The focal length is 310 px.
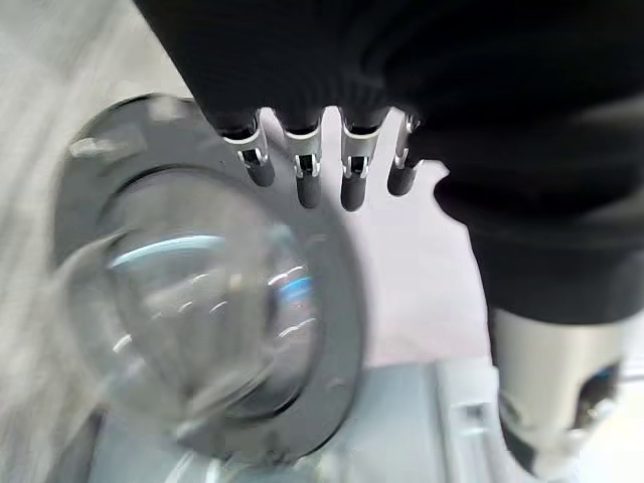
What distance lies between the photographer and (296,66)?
2.59 inches

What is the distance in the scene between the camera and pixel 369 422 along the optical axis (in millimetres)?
377

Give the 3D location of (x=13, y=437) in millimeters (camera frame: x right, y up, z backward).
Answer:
(-452, -252, -439)

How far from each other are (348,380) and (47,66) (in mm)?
742

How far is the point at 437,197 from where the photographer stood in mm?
71

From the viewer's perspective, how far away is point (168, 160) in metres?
0.30

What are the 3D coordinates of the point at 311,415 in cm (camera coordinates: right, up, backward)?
(-1.8, -15.7, -31.9)

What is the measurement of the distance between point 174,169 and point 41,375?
43.8 cm

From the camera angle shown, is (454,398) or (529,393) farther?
(454,398)

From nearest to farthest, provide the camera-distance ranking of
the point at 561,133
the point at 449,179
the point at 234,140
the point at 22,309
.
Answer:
1. the point at 561,133
2. the point at 449,179
3. the point at 234,140
4. the point at 22,309

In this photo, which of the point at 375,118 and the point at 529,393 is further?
the point at 375,118

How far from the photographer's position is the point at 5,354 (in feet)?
1.47

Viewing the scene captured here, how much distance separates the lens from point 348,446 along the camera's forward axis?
0.38m

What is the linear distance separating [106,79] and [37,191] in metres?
0.30

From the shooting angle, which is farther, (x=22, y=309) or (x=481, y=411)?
(x=22, y=309)

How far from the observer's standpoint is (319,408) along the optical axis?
31.4cm

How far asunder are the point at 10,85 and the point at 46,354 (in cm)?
44.0

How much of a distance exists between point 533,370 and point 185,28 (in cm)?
9.5

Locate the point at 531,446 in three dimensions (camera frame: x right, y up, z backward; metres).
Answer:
(0.047, -0.043, -0.073)

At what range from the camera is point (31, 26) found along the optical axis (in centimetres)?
53.1

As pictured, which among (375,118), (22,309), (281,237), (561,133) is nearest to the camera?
(561,133)

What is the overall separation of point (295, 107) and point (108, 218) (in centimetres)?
33.8

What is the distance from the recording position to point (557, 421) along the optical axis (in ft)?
0.21
